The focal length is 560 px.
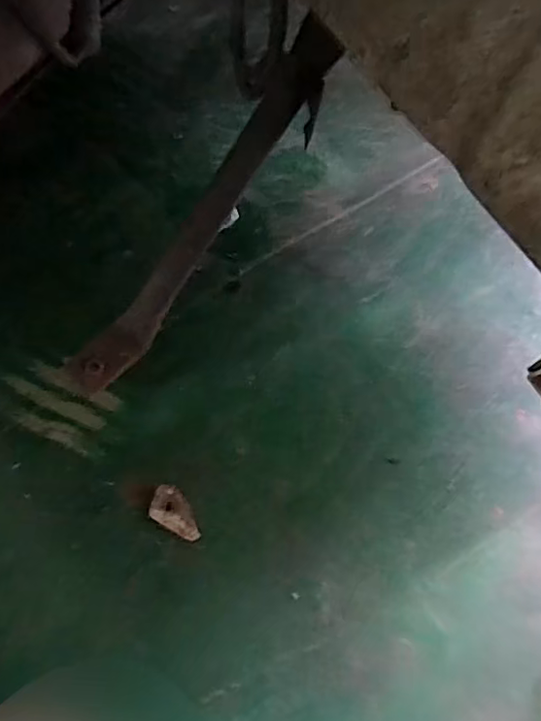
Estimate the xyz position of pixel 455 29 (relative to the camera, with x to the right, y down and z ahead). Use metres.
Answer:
(0.067, -0.121, 0.209)

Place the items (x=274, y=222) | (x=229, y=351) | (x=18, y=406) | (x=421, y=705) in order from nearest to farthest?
(x=421, y=705)
(x=18, y=406)
(x=229, y=351)
(x=274, y=222)

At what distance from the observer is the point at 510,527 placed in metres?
0.73

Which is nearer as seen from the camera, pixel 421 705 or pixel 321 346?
pixel 421 705

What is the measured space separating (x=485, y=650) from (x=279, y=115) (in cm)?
61.4

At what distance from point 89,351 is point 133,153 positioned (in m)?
0.64

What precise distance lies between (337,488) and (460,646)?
8.26 inches

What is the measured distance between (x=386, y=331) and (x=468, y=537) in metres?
0.29

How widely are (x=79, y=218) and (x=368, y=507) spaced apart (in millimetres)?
589

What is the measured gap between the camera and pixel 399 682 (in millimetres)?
627

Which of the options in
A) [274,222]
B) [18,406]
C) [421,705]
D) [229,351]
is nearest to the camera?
[421,705]

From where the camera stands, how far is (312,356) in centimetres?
79.0

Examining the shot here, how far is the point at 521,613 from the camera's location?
2.239 feet

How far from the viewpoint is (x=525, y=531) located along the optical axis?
0.73 meters

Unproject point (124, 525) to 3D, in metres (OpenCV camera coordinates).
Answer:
(-0.168, 0.188, 0.632)

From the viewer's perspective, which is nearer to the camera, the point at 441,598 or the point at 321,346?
the point at 441,598

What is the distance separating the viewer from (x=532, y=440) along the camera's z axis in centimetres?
78.4

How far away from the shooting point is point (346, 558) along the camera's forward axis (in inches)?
26.48

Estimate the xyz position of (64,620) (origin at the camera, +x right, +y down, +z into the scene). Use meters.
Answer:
(-0.217, 0.273, 0.577)

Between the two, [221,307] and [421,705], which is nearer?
[421,705]

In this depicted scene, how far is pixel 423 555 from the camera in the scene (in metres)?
0.69

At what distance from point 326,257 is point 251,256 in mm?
119

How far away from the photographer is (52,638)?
1.860 feet
